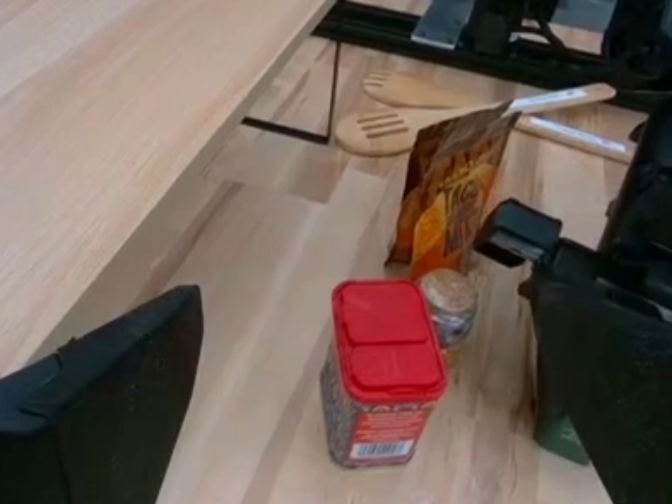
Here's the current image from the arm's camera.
Operator: How much more must the gripper move forward for its fingers to be level with the tiny jar at [450, 303]? A rough figure will do.
Robot: Around 18 centimetres.
Operator: right of the claw: the tiny jar at [450, 303]? Write 1 for yes and 0 for no.
Robot: 1
